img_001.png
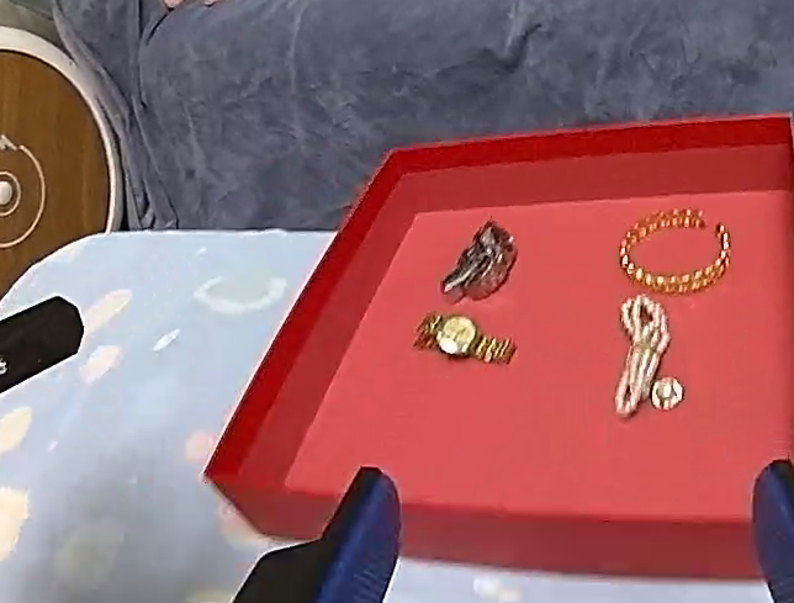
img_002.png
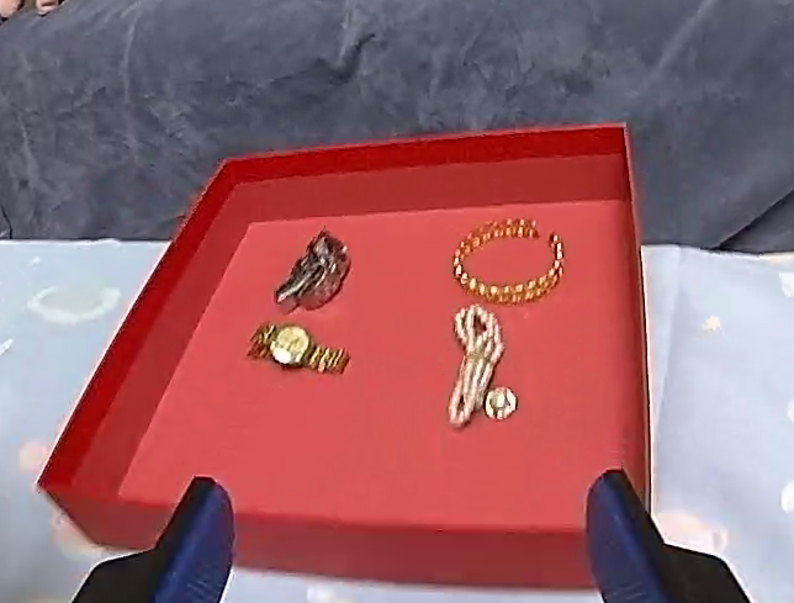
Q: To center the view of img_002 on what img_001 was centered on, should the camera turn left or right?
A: left
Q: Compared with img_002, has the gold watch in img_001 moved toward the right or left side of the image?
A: right
